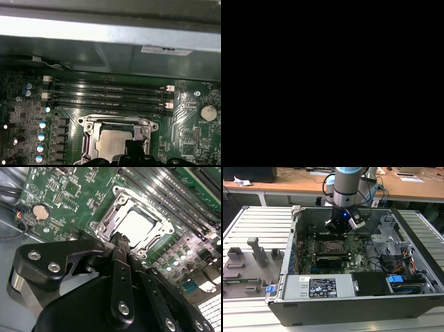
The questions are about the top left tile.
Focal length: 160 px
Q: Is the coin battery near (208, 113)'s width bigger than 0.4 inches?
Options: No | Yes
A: Yes
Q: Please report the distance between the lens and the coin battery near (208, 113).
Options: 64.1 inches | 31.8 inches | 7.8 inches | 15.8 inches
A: 7.8 inches
